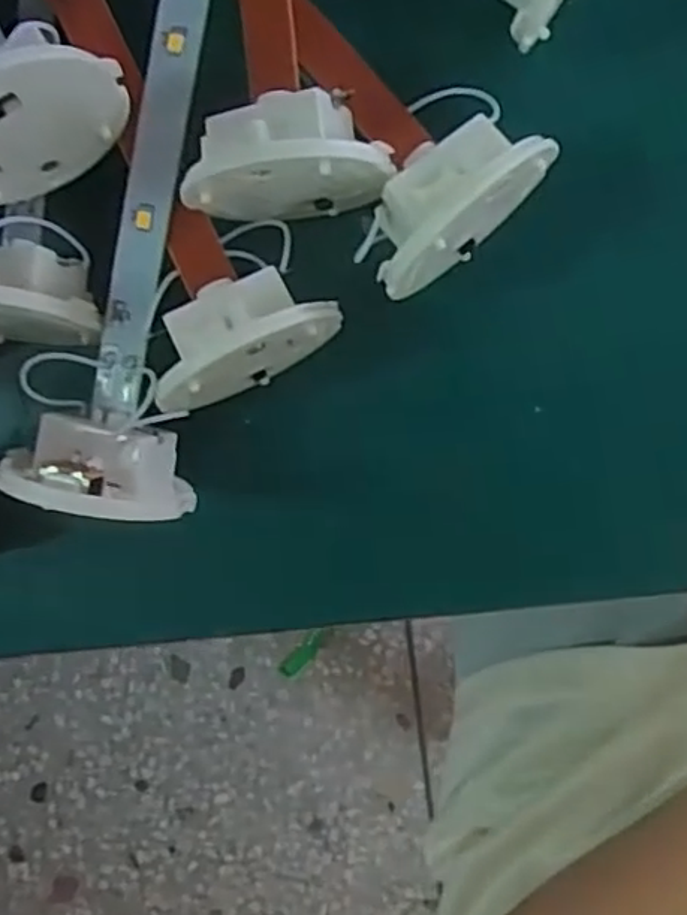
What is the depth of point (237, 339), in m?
0.162
